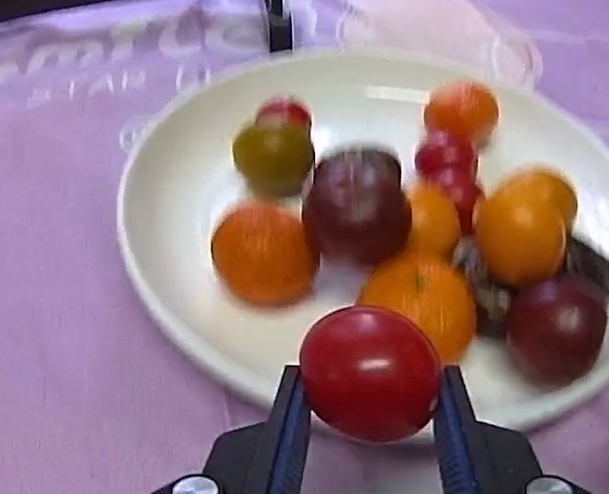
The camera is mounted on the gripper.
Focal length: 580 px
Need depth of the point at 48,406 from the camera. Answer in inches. around 8.3 inches
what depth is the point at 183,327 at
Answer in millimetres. around 194 millimetres
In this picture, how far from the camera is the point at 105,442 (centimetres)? around 20.1 centimetres
